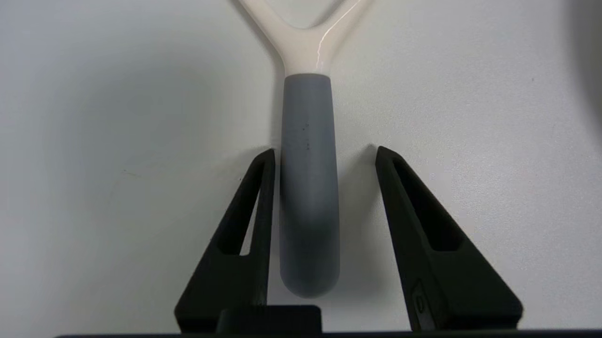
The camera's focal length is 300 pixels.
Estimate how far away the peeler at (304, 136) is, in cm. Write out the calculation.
Physical size ≈ 10.9 cm
Edge pixels: (304, 28), (304, 295)
Size in pixels = 295 - 28 = 267 px
Depth = focal length * physical size / size in pixels = 300 * 10.9 / 267 = 12.2 cm
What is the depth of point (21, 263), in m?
0.14
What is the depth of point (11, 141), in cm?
13.6
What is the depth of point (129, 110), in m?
0.13
